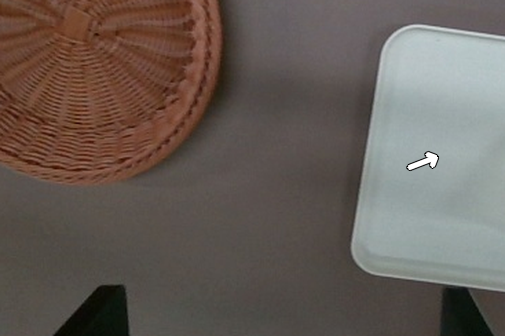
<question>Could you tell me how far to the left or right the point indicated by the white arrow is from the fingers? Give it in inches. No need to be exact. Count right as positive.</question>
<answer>+5</answer>
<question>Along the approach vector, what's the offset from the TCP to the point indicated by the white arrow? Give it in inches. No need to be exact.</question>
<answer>15</answer>
